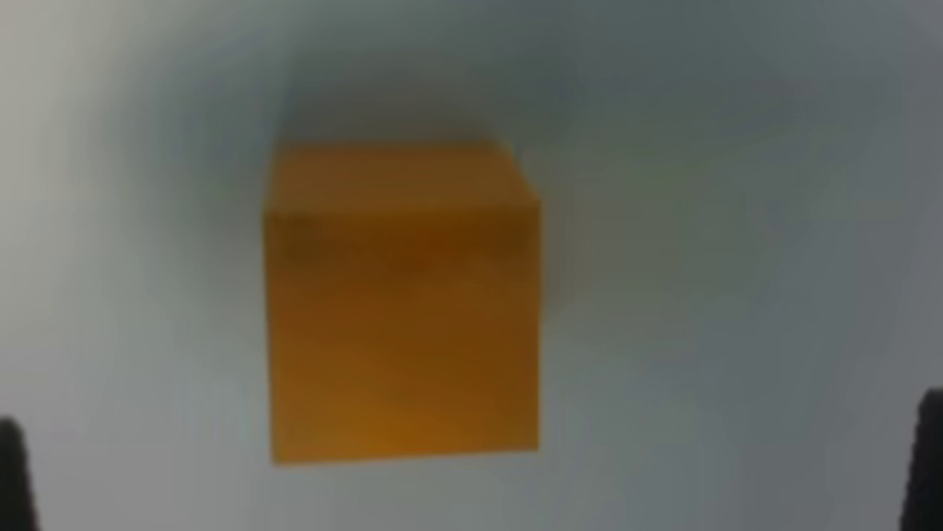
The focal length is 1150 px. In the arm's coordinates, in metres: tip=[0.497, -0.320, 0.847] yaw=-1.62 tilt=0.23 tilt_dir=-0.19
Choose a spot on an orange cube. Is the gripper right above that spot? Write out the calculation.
Orange cube: at (402, 250)
Where the gripper would land: (416, 327)
Gap right in the image ~ -0.003 m
Gap up in the image ~ 0.011 m
Image right, in the arm's axes = (cos(yaw), sin(yaw)) = (cos(-1.62), sin(-1.62)) = (-0.049, -0.999)
Image up, in the arm's axes = (-sin(yaw), cos(yaw)) = (0.999, -0.049)
Move = gap right * image right + gap up * image up = -0.003 * (-0.049, -0.999) + 0.011 * (0.999, -0.049) = (0.011, 0.002) m
Goal = tip + move = (0.497, -0.320) + (0.011, 0.002) = (0.508, -0.318) m
Length of the move = sqrt(0.011**2 + 0.002**2) = 0.011 m
Lined up (within 0.02 m)? 0.011 < 0.02, so yes
